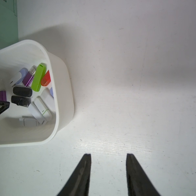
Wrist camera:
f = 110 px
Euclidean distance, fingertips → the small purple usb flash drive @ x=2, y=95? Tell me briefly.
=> Around 32.0 cm, I'd say.
